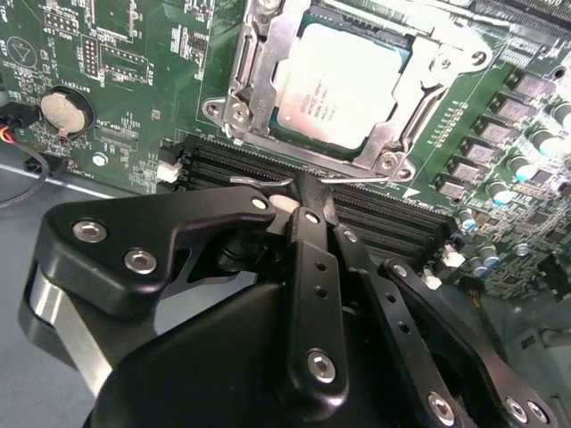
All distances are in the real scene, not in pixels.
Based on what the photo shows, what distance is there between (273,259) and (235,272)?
12mm

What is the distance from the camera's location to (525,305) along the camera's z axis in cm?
22.2

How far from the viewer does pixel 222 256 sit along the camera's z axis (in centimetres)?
10.7

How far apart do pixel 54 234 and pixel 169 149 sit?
3.88 inches

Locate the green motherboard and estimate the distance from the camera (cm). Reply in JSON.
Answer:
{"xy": [134, 53], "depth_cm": 14.9}

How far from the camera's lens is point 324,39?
131 millimetres

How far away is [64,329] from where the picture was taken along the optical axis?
6.9 cm

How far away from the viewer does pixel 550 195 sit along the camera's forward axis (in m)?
0.172

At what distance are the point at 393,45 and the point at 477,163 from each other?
7.2 cm

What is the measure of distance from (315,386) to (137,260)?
0.134 ft

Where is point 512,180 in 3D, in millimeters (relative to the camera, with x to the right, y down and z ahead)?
(110, -15, 169)

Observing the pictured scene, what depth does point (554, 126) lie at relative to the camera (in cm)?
14.9

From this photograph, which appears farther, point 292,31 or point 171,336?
point 292,31

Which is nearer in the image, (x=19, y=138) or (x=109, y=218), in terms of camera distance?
(x=109, y=218)

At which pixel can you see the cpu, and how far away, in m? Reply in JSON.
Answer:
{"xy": [337, 81], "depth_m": 0.140}

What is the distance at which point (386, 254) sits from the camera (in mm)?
206

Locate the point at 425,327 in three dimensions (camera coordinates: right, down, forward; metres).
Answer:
(0.041, 0.034, 0.103)

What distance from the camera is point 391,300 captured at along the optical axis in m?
0.096
